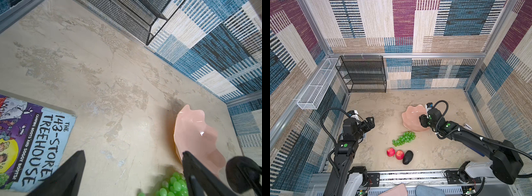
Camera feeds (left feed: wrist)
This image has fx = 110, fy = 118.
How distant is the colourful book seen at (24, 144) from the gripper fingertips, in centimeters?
The gap is 21.0 centimeters.
